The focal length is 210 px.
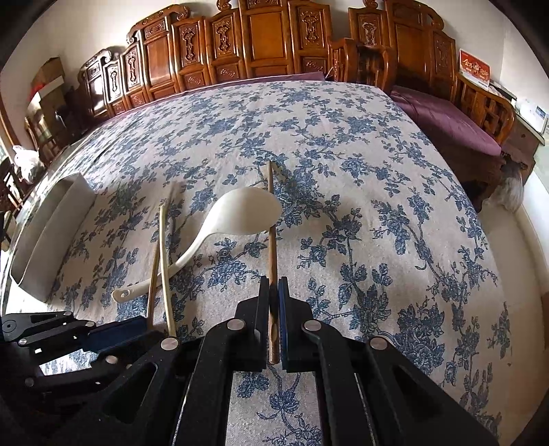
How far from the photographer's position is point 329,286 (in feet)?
0.484

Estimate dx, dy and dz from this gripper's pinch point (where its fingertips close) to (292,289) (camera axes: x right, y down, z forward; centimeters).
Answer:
(1.3, 0.5, 2.1)

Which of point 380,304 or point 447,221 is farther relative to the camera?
point 447,221

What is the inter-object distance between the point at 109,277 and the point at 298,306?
19.6cm

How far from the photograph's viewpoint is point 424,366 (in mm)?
98

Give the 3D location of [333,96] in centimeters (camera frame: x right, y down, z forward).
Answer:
(13.1, -29.2, 37.7)

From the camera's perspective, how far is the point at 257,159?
0.249m

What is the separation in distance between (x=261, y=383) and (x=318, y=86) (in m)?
0.573

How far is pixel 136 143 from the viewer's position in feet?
1.149

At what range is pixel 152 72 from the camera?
92.6 cm

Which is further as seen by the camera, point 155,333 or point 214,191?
point 214,191

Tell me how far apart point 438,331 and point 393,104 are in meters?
0.462

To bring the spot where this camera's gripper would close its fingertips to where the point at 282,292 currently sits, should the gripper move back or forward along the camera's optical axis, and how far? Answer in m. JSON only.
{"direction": "back", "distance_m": 0.024}

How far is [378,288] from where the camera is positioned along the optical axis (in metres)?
0.141

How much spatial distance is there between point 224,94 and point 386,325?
1.883 feet

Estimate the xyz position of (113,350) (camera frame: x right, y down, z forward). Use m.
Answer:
(-0.096, 0.072, 0.085)

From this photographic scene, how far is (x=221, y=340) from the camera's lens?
69 mm

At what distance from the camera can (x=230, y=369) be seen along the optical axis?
0.208 ft

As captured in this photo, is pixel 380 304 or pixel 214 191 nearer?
pixel 380 304

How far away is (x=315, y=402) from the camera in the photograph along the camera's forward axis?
100 millimetres

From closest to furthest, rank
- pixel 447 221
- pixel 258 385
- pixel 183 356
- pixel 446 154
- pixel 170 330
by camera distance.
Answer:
pixel 183 356 → pixel 258 385 → pixel 170 330 → pixel 447 221 → pixel 446 154

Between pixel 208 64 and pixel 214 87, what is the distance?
0.211m

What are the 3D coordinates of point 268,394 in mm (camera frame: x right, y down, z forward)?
(-3, 104, 107)

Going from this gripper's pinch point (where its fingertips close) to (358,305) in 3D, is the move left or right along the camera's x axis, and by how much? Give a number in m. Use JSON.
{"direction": "right", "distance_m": 0.059}

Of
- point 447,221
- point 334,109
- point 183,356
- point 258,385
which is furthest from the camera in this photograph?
point 334,109

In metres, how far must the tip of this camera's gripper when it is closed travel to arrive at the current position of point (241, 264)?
0.047
